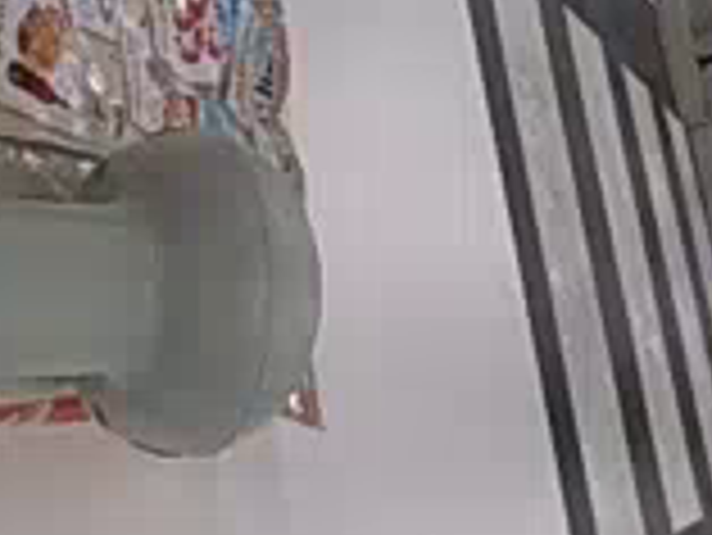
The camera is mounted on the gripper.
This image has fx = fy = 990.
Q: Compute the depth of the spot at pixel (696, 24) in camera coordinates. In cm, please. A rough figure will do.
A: 692 cm.
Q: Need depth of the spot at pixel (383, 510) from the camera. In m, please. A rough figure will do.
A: Approximately 0.45 m.
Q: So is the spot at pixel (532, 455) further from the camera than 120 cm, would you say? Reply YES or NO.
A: NO
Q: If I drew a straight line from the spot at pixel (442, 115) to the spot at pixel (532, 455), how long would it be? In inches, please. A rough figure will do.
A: Roughly 9 in in a straight line.
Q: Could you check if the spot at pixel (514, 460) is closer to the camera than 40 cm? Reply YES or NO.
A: NO
